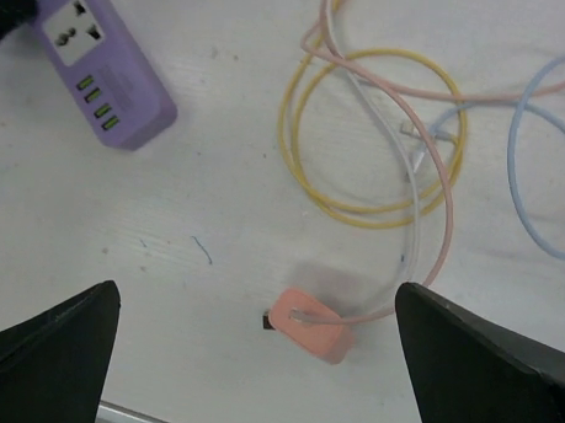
Q1. Estimate how far from the lens pixel <265, 263> is. I need it in cm.
A1. 33.1 cm.

Q2. How distant is pixel <0, 405> from pixel <513, 213>? I need it in cm.
A2. 29.9 cm.

Q3. closest to cam between pixel <373, 143> and pixel <0, 405>?
A3. Pixel <0, 405>.

